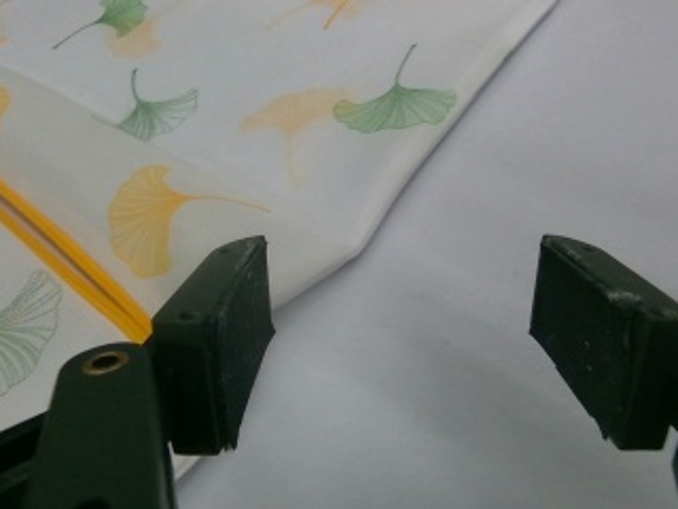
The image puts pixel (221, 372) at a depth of 2.9 inches.
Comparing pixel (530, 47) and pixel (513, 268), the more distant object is pixel (530, 47).
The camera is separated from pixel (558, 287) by 3.6 inches.
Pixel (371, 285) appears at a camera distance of 6.5 inches.
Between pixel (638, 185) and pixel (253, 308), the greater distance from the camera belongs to pixel (638, 185).
